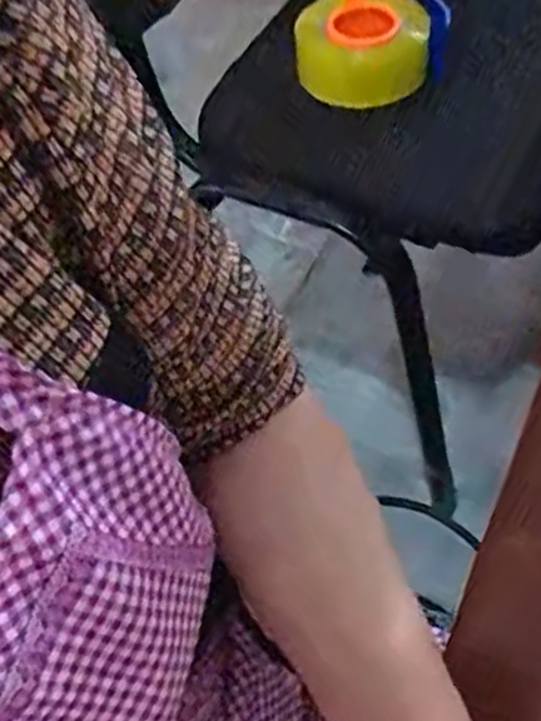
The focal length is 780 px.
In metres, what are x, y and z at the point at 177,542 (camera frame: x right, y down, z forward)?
(-0.035, 0.068, 0.285)

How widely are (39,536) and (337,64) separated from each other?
2.260 ft

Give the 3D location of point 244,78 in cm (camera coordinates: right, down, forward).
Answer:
(-2.6, -29.2, 85.2)

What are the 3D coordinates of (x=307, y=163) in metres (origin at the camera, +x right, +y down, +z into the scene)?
(0.040, -0.204, 0.842)

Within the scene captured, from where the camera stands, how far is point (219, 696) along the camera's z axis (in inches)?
14.20

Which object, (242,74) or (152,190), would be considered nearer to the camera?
(152,190)

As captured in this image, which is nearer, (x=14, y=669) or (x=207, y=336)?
(x=14, y=669)

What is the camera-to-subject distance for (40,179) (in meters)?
0.233

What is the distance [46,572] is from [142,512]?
0.144 feet

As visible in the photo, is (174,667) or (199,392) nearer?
(174,667)

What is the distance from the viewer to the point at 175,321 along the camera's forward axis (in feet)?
0.977

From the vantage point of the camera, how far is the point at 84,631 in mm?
251

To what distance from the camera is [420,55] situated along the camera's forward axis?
2.629ft

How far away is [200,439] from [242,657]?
119 millimetres

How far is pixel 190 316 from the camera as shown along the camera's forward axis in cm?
30.3

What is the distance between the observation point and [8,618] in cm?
23.0

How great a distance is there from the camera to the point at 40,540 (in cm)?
23.0

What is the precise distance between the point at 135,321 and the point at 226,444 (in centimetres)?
9.3

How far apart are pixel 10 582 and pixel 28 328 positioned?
0.075 metres

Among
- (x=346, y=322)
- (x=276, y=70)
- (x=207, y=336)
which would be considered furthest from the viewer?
(x=346, y=322)

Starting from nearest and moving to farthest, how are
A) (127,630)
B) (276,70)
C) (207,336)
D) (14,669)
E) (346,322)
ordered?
(14,669)
(127,630)
(207,336)
(276,70)
(346,322)

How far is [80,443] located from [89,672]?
0.081 meters

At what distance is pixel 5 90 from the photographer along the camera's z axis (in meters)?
0.220
